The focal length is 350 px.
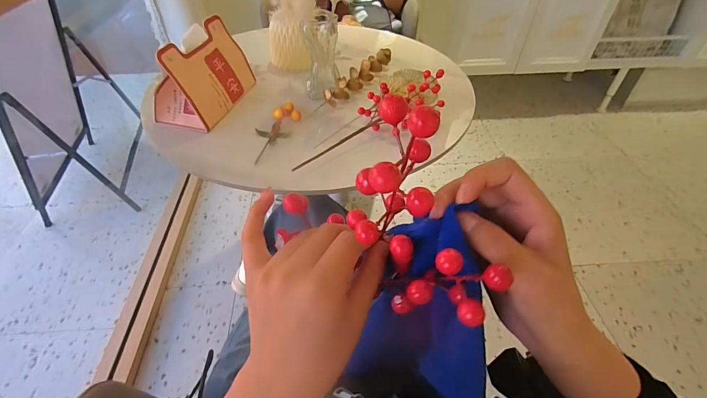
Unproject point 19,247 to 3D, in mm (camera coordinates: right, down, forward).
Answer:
(-1295, 188, 1310)

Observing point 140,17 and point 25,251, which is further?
point 140,17

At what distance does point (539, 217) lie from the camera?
212 mm

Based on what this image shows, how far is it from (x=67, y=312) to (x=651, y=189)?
7.495 ft

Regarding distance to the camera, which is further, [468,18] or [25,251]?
[468,18]

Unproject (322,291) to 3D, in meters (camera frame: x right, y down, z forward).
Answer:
(-0.017, 0.050, 0.188)

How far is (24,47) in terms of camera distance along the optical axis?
52.41 inches

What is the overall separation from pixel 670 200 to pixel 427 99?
1402mm

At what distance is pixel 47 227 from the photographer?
137.7cm

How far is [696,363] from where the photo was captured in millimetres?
1058

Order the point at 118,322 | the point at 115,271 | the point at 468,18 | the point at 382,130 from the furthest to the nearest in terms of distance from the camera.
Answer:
the point at 468,18 > the point at 115,271 > the point at 118,322 > the point at 382,130

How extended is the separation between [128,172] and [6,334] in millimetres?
743

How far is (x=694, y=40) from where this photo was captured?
5.930ft

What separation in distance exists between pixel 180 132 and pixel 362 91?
36.8 centimetres

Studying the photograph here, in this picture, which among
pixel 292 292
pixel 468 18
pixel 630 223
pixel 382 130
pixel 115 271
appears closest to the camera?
pixel 292 292

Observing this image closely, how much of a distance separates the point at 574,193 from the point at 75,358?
74.95 inches

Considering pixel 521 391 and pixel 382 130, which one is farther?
pixel 382 130

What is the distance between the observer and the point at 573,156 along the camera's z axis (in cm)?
172.2

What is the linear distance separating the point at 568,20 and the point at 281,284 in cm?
197.2

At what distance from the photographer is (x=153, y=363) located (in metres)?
1.015

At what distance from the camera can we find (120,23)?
1528 mm

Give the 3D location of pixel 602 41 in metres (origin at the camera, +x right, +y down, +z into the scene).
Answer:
(1.198, -0.760, 1.747)

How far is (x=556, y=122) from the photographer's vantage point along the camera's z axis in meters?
1.978
